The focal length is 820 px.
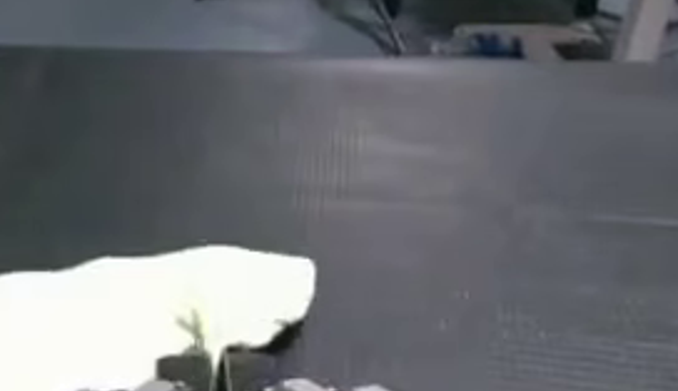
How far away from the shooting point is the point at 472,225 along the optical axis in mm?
276

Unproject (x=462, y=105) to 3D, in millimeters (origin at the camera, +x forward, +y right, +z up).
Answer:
(330, 46, 35)

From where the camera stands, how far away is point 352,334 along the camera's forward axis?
235 millimetres

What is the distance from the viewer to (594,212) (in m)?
0.285

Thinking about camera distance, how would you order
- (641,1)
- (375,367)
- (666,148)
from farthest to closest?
(641,1) → (666,148) → (375,367)

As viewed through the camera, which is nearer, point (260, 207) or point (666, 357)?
point (666, 357)

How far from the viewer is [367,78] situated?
1.121ft

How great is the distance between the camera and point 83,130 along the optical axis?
30.2 cm

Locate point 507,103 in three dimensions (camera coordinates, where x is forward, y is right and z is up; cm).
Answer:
(33.4, 6.3, 3.6)

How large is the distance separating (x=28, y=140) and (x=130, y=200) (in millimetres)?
57

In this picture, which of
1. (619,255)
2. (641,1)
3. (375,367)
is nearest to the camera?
(375,367)

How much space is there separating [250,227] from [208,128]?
59 millimetres

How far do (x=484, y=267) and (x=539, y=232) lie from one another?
0.085 feet

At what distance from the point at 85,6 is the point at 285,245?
213.9 centimetres

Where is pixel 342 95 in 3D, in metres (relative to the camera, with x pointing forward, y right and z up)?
(0.331, 0.000, 0.040)

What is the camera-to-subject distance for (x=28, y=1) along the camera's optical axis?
2228 millimetres

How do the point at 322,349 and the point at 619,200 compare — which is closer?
the point at 322,349

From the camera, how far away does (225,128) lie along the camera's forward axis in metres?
0.309

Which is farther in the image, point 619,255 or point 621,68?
point 621,68

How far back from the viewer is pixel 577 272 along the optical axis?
0.262 meters

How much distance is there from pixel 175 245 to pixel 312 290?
0.046 m

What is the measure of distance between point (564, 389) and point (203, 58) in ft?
0.653

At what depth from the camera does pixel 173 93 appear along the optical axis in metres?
0.326
